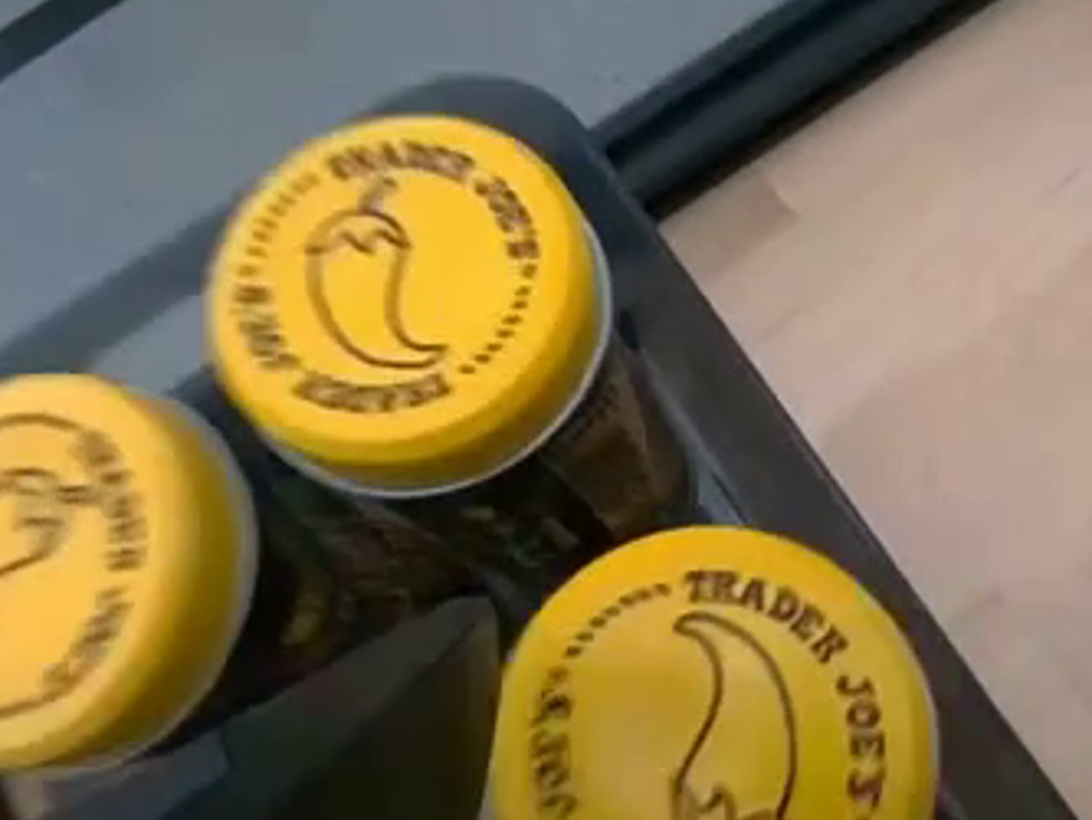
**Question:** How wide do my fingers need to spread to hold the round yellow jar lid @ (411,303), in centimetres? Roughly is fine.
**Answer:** 5 cm, roughly.

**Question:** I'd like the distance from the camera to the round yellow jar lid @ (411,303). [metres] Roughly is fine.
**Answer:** Roughly 0.13 m.

